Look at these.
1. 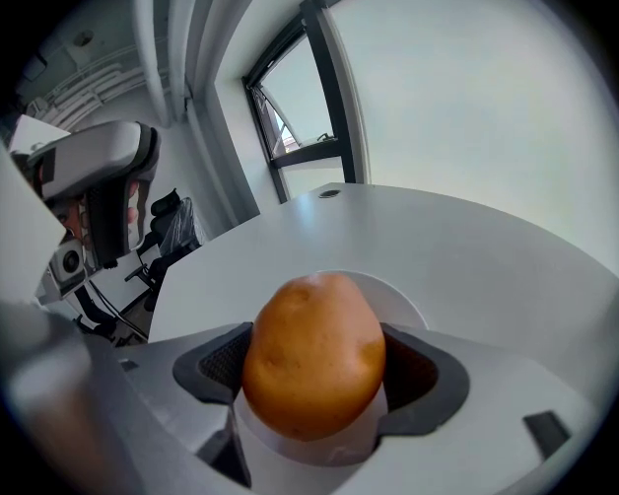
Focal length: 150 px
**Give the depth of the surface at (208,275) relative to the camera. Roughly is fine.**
23 cm

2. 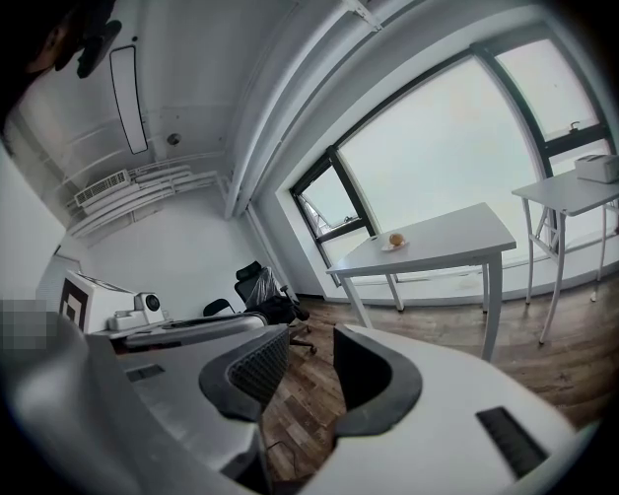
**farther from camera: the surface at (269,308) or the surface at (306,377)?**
the surface at (269,308)

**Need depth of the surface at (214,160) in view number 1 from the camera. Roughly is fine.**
146 cm

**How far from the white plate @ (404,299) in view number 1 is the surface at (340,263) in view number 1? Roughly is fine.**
8 cm

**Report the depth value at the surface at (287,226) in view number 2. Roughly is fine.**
209 cm

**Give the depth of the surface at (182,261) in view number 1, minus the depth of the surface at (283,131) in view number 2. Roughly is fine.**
-81 cm

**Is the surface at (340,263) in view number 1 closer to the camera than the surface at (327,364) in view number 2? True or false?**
true

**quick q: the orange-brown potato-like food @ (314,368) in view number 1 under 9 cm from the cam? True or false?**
true

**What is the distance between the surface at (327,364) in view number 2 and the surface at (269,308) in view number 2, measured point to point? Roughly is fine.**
72 cm

